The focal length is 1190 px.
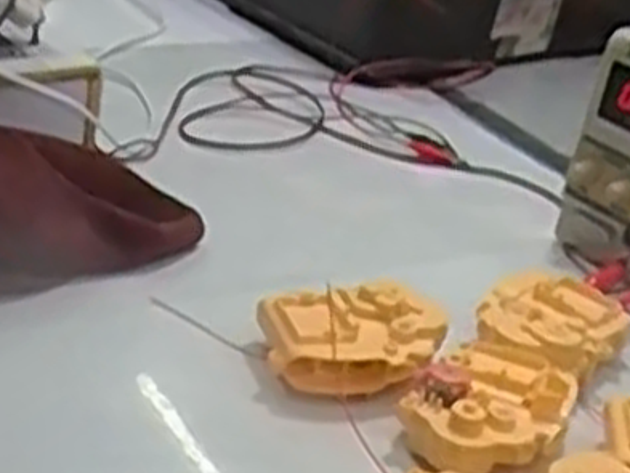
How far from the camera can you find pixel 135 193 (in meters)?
0.690

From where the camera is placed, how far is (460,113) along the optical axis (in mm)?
1047

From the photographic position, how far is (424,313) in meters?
0.655

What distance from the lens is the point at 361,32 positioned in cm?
104.5

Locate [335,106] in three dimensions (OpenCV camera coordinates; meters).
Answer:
(0.015, -0.107, 1.009)

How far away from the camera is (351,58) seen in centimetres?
106.0

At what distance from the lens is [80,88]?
2.561 feet

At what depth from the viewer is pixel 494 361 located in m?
0.633

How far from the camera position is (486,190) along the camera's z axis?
2.973 feet

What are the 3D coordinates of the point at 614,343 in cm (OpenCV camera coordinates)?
(16.4, 6.1, 68.9)

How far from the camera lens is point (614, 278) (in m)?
0.772

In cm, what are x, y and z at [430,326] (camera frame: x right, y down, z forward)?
(6.1, 4.9, 65.2)
